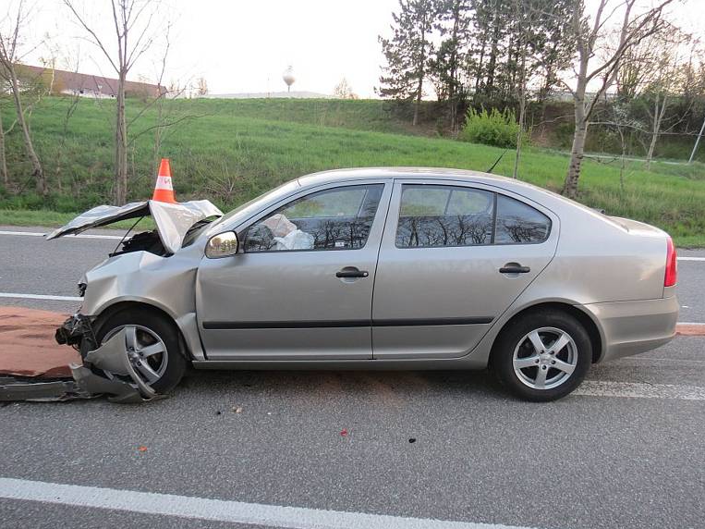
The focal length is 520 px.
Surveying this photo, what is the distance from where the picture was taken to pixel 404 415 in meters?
3.38

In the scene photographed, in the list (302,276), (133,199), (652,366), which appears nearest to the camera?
(302,276)

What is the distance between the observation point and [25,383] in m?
3.58

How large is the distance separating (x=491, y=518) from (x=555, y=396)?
1.34m

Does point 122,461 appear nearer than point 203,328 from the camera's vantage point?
Yes

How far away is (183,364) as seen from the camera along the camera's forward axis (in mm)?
3542

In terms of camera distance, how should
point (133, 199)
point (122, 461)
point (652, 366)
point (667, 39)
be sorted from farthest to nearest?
point (133, 199), point (667, 39), point (652, 366), point (122, 461)

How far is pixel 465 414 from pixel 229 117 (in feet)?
89.3

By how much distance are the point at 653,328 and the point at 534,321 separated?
848mm

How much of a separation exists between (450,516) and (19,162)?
17.3m

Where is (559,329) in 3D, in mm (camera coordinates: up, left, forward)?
(-432, -1372, 3468)

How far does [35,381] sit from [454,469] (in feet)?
9.41

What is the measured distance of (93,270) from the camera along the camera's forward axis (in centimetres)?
357

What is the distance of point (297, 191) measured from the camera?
3.60 meters

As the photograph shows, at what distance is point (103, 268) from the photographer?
11.6 feet

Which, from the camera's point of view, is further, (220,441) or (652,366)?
(652,366)

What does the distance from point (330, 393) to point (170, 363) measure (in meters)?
1.10

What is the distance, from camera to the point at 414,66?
1734 inches

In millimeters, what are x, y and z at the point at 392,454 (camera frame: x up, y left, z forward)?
(-1072, -224, 2960)

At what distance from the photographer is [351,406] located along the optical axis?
11.5 ft

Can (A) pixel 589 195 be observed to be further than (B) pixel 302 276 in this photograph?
Yes

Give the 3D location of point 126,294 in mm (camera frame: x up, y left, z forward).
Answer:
(-194, 1466, 3394)

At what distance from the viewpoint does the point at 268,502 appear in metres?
2.55
